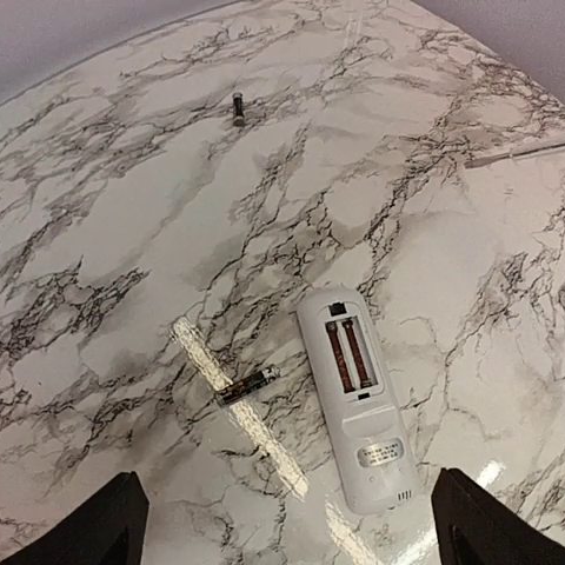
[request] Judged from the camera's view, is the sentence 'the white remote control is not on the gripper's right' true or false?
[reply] False
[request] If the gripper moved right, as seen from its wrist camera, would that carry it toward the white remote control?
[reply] Yes
